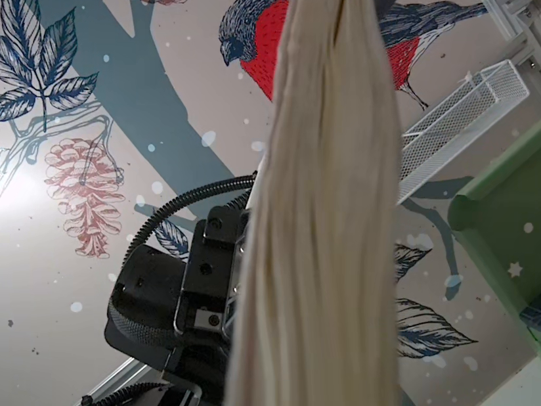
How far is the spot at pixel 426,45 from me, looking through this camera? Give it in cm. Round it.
Roughly 68 cm
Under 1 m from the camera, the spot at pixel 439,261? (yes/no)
Yes
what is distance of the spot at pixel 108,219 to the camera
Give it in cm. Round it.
Roughly 69 cm
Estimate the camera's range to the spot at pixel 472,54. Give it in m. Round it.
Roughly 0.67 m
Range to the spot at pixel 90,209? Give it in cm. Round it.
Roughly 69 cm
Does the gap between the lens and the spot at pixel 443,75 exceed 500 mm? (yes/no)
Yes
